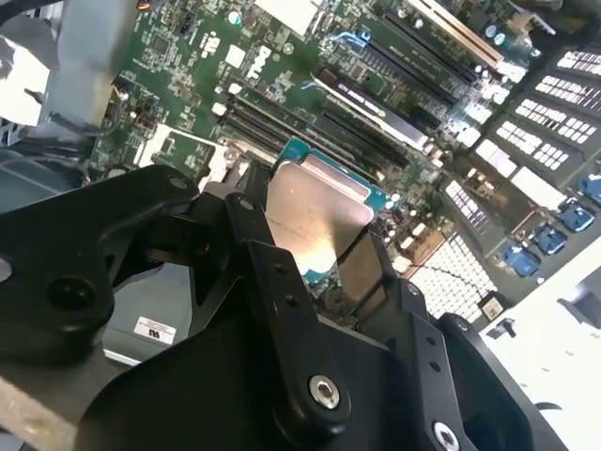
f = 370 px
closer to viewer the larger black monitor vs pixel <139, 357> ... Can't see any larger black monitor
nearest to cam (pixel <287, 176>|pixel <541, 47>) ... Pixel <287, 176>
